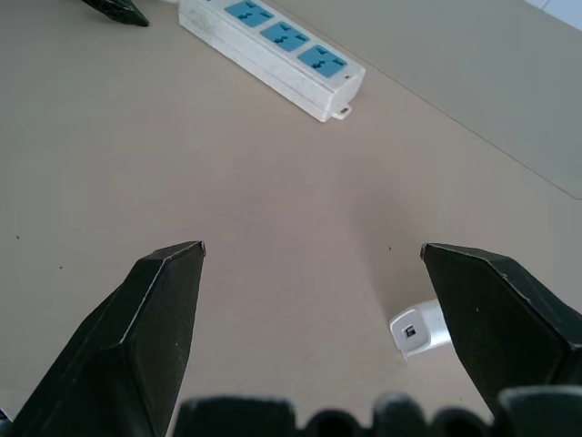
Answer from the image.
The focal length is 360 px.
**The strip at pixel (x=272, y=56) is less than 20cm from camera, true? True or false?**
false

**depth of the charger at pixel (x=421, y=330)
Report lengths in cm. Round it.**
21

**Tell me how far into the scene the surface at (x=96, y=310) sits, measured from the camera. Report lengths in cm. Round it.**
6

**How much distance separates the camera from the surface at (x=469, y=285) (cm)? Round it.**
8

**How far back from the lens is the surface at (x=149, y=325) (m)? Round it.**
0.06

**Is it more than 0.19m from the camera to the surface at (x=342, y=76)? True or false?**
true

